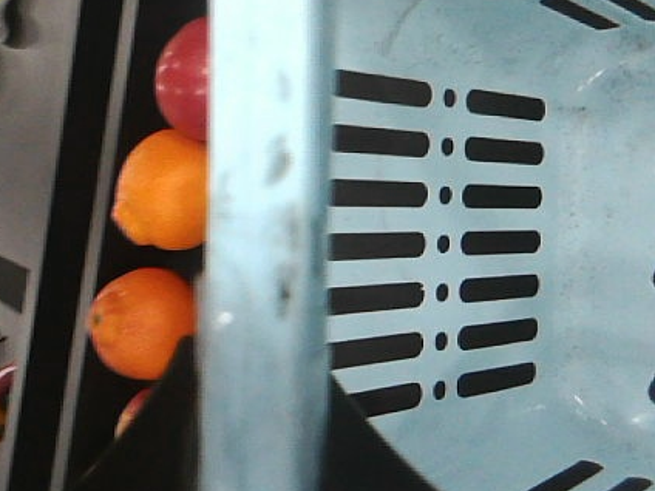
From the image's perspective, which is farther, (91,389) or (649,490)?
(91,389)

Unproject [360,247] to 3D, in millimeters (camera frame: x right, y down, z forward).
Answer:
(11, 1, 262)

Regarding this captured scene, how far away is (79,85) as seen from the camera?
0.695m

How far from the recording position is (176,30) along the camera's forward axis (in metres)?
0.645

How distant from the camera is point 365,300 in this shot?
268 mm

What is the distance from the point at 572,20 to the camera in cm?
27.3

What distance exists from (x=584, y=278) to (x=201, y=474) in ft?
0.836

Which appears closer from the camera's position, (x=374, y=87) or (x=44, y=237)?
(x=374, y=87)

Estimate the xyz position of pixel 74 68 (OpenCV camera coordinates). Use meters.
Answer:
(-0.235, -0.165, 0.689)

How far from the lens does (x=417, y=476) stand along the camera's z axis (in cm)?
8.3

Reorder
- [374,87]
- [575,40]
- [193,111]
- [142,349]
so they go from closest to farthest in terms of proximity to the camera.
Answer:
[374,87]
[575,40]
[193,111]
[142,349]

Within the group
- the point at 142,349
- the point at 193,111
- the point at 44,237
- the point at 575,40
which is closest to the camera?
the point at 575,40

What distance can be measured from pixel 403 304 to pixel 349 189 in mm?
45

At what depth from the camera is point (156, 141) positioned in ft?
1.898

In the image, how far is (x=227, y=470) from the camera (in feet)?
0.265

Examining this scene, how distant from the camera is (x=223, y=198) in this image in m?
0.079

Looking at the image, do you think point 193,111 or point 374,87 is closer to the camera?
point 374,87

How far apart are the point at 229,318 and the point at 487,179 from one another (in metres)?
0.223

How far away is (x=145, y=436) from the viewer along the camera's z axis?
84mm

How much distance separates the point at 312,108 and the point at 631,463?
0.820ft

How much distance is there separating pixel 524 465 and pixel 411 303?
68 millimetres

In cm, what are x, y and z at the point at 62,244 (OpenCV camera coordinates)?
(-25.4, 0.0, 71.7)
